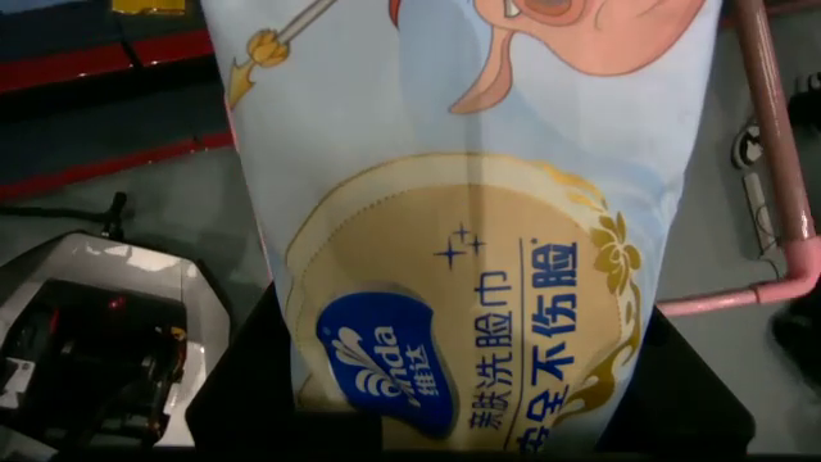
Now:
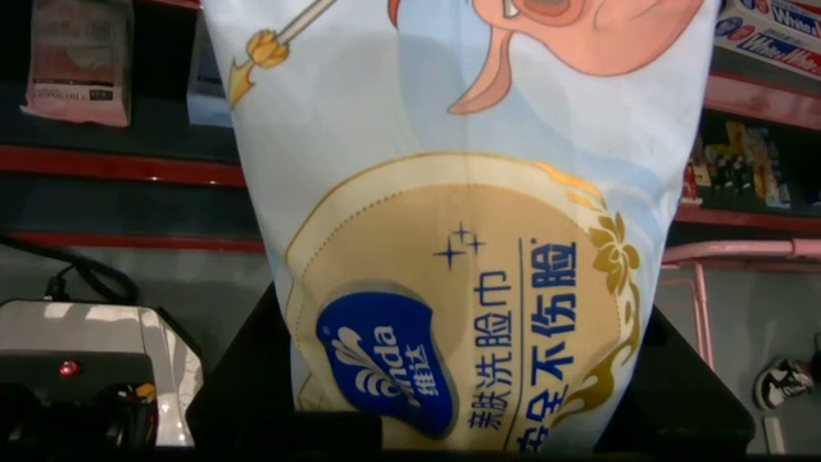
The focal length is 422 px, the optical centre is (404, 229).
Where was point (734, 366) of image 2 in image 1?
[703, 135]
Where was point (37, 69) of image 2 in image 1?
out of view
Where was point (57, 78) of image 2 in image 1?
out of view
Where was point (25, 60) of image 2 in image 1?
out of view
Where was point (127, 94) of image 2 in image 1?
out of view
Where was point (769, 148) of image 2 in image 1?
out of view
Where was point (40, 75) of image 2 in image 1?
out of view
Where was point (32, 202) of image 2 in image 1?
out of view
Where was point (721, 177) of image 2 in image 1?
out of view
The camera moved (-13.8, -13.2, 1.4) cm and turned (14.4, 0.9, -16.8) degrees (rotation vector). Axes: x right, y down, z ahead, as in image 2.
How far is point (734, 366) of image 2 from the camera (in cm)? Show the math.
In image 1: (703, 135)
Lens distortion: small
With the camera's turn undone = (703, 135) rotated by (-14.4, -0.9, 16.8) degrees = (693, 330)
Shift in x = 693 - 734 = -41 px
Pixels from centre = 693 - 404 = 289 px
Depth = (focal length · move right - pixels from centre · move ahead) / shift = (422 · (-13.8) - 289 · 1.4) / (-41) = (-5823.6 - 404.6) / (-41) = -6228.2 / (-41) = 151.9 cm
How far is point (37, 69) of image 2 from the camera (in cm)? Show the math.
In image 1: out of view, so can't triangulate
Estimated depth ≈ 57.6 cm
